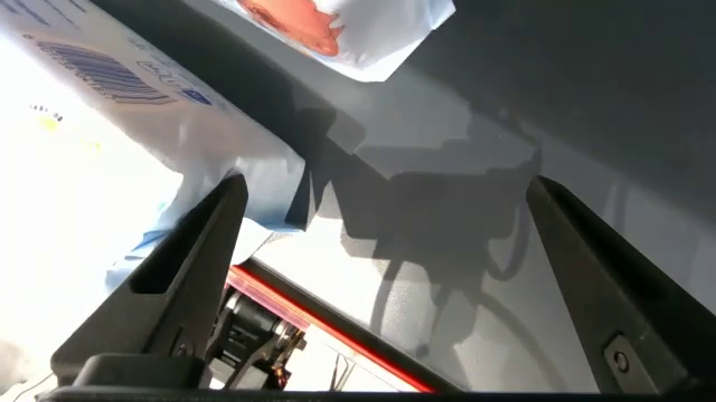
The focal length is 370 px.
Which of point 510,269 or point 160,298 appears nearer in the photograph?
point 160,298

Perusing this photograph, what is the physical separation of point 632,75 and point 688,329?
150 mm

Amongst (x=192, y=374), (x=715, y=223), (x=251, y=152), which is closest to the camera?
(x=192, y=374)

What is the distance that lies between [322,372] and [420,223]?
0.326 ft

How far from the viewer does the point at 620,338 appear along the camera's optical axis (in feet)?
0.257

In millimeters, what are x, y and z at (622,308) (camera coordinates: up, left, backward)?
(-23, -56, -77)

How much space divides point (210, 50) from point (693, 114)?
23.8cm

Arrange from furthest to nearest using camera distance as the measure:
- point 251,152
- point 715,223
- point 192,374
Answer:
point 715,223, point 251,152, point 192,374

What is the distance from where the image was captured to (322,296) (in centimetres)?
19.7

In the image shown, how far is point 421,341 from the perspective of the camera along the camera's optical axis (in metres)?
0.190

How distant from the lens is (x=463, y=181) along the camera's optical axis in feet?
0.602

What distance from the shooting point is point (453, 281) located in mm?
187

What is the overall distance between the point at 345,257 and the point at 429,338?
0.061 metres

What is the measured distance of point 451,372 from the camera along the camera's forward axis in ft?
0.619

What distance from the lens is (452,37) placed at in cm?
18.0

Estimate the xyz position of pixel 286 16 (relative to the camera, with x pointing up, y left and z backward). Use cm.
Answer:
(6.1, 2.3, -11.9)

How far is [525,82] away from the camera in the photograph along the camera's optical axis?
17.8 cm

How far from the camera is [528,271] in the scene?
7.17 inches

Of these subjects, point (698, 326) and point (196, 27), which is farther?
point (196, 27)

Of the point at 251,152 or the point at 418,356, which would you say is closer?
the point at 251,152

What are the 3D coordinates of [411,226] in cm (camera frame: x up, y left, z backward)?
(-1.3, -2.8, -18.7)

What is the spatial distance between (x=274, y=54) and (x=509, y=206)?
14.1 centimetres

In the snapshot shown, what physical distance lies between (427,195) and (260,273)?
0.099 metres
